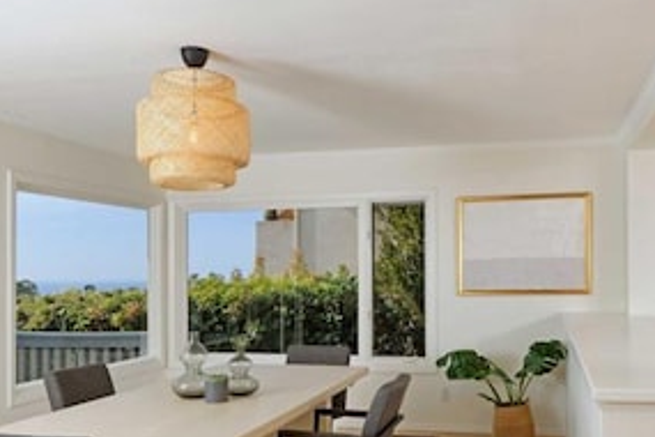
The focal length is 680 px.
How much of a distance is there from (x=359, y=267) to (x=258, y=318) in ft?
3.45

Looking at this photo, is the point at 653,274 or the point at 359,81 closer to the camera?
the point at 359,81

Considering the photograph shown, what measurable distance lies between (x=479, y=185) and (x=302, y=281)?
1746 mm

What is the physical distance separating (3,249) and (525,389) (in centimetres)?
387

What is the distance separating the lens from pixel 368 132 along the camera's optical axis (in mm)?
5030

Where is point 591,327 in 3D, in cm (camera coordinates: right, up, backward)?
(158, -65, -393)

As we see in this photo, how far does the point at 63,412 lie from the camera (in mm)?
2922

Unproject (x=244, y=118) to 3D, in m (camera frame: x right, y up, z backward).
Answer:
(-0.35, 0.43, -3.05)

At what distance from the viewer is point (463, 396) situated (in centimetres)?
541

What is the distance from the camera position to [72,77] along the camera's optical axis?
3691 mm

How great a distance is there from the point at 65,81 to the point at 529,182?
11.2 feet

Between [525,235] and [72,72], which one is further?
[525,235]

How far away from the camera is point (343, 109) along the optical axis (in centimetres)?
435

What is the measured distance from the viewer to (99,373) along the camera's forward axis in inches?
145

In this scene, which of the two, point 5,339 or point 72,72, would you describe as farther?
point 5,339

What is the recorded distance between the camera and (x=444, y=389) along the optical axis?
5479mm

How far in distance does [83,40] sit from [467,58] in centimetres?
173

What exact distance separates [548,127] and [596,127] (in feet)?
1.16

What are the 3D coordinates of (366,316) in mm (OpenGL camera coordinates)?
(346, -837, -5752)

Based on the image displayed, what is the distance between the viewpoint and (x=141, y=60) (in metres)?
3.39

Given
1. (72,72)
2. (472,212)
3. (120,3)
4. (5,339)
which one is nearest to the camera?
(120,3)

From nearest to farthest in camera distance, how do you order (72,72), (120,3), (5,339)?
(120,3) < (72,72) < (5,339)

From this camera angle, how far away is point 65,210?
210 inches
